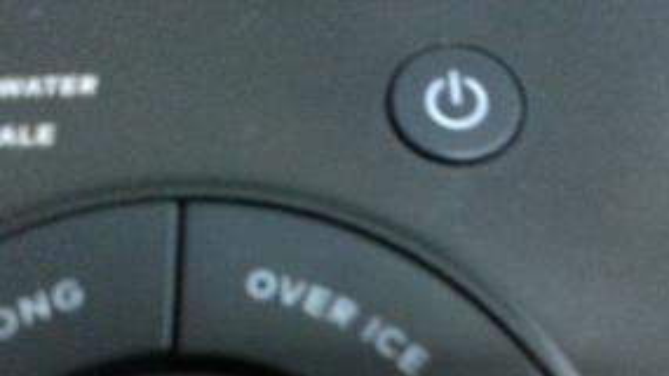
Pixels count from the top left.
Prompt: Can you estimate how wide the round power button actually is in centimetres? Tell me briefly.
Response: My estimate is 1.2 centimeters.

